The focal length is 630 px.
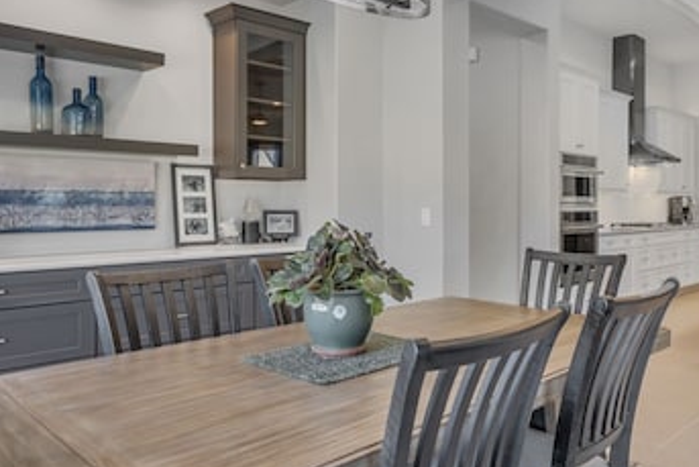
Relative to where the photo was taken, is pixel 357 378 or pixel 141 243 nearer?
pixel 357 378

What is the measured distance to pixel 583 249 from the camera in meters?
5.35

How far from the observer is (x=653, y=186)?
7599 millimetres

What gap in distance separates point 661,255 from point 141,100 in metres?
5.47

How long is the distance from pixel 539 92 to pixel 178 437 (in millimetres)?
4217

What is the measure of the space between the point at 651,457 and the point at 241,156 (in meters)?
2.90

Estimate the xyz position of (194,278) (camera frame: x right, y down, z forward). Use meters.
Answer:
(-0.54, 0.16, 2.34)

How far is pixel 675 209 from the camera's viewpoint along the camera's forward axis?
7.78 metres

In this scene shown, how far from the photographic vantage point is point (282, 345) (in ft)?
6.61

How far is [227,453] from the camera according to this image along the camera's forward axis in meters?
1.19

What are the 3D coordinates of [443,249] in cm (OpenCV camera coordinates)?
(60, 10, 394)

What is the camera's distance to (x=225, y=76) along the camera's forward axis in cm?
421

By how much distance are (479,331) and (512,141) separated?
316 cm

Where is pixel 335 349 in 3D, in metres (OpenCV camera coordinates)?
(-0.03, 0.33, 1.83)

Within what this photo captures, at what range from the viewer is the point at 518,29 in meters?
4.69

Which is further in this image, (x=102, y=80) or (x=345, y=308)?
(x=102, y=80)

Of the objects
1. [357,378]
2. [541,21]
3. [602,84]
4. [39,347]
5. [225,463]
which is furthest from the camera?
[602,84]

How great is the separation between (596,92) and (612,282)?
4.13 m

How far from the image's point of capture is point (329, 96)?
427 cm

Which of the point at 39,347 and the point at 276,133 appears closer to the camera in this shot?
the point at 39,347

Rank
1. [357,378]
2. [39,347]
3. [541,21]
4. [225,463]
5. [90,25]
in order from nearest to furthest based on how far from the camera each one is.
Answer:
[225,463]
[357,378]
[39,347]
[90,25]
[541,21]

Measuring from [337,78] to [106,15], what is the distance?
140 centimetres

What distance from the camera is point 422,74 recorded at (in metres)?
4.00
